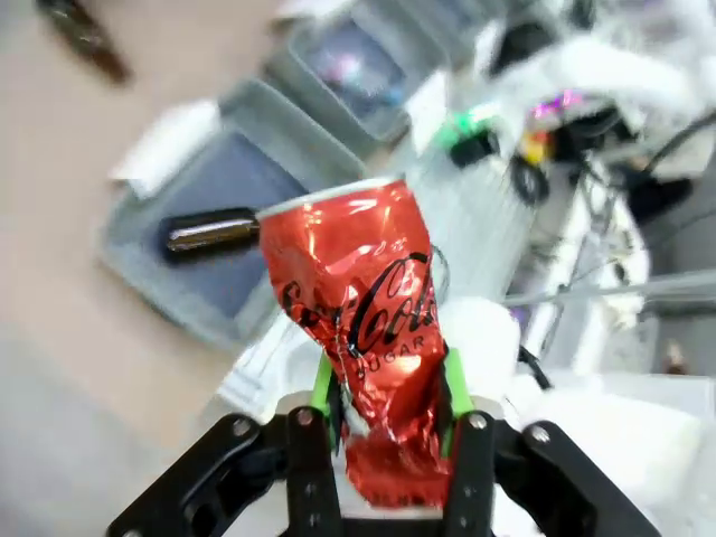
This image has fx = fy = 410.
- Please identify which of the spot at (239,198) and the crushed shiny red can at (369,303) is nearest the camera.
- the crushed shiny red can at (369,303)
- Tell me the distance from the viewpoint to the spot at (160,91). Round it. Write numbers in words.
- forty-nine centimetres
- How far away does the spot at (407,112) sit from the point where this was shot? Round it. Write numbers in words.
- sixty centimetres
